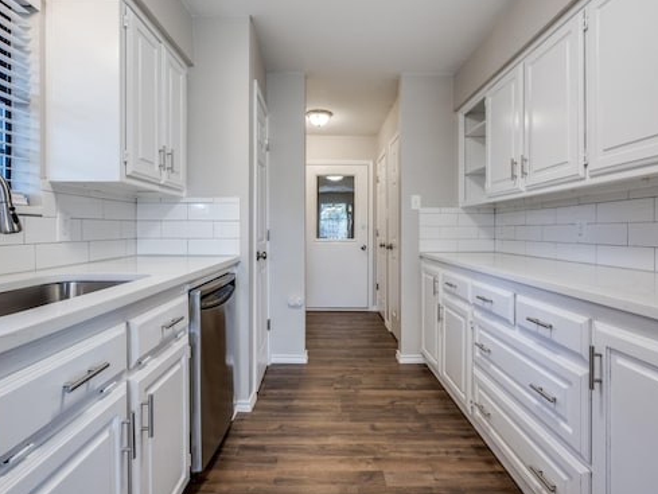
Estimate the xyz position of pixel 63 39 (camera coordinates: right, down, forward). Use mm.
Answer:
(-1094, -858, 1531)

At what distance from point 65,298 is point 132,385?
1.94ft

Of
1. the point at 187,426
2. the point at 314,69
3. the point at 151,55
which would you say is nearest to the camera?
the point at 187,426

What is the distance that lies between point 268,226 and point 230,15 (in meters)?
1.42

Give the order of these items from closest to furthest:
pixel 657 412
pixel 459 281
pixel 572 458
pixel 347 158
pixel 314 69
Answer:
pixel 657 412 < pixel 572 458 < pixel 459 281 < pixel 314 69 < pixel 347 158

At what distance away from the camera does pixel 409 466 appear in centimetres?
172

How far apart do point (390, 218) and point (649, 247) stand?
247 centimetres

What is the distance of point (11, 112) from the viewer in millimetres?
1483

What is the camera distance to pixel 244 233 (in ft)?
7.30

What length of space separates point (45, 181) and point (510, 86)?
2417 millimetres

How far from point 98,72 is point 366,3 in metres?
1.45

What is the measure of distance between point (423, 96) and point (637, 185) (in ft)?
6.04

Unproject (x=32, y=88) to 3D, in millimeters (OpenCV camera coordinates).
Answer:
(-1198, -645, 1506)

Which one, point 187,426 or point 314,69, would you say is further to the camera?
point 314,69

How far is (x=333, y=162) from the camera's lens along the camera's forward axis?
4.98 meters

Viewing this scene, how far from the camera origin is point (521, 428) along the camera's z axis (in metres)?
1.51

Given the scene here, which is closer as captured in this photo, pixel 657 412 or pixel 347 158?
pixel 657 412

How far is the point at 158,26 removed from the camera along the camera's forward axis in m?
1.83

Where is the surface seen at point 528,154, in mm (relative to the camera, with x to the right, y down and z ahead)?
(1087, -509, 2024)

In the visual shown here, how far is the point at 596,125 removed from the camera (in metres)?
1.50

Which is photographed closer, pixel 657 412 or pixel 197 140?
pixel 657 412

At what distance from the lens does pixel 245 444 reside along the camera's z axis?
6.24 feet

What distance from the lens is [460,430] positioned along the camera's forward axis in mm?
2033
